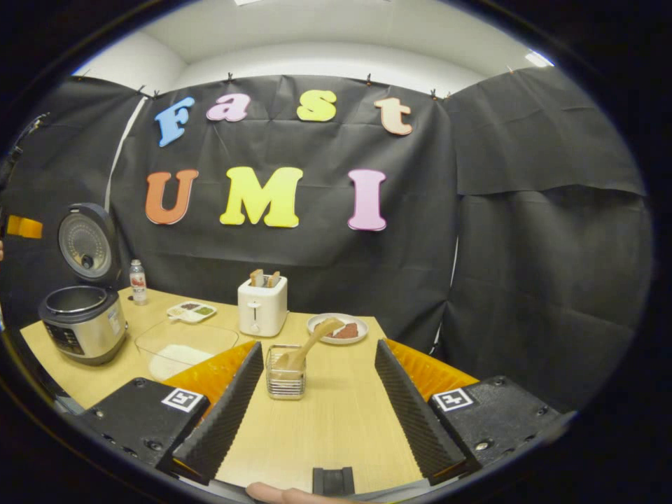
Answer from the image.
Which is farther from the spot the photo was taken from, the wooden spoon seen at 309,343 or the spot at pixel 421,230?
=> Farther: the spot at pixel 421,230
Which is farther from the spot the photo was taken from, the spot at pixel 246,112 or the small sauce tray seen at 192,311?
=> Farther: the spot at pixel 246,112
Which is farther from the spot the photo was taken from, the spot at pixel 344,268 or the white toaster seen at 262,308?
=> Farther: the spot at pixel 344,268
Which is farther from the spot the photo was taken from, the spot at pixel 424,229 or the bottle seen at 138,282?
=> Farther: the spot at pixel 424,229
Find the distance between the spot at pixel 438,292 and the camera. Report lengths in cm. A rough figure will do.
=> I'd say 101 cm.
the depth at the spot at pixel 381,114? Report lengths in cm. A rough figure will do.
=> 97 cm or so.
